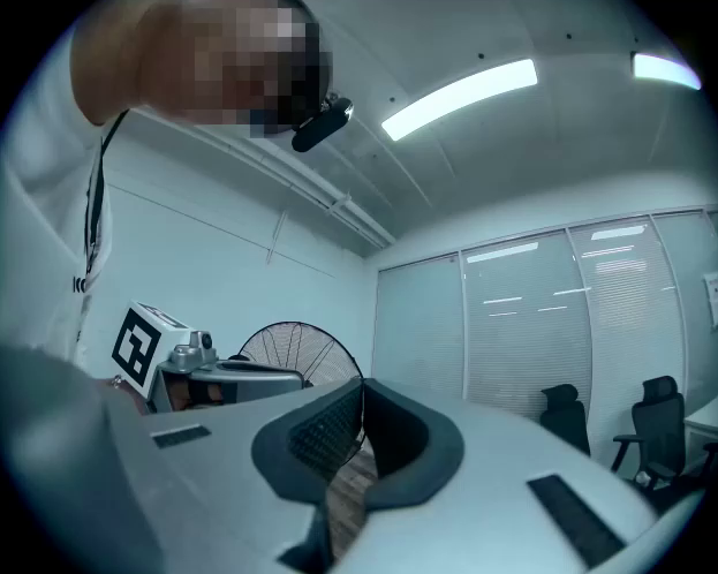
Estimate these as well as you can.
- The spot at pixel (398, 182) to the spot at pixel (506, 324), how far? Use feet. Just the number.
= 7.5
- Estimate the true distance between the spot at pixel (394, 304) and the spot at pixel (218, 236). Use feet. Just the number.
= 6.7
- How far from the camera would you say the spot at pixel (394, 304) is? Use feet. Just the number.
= 7.0
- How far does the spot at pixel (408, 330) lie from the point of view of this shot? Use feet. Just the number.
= 6.2
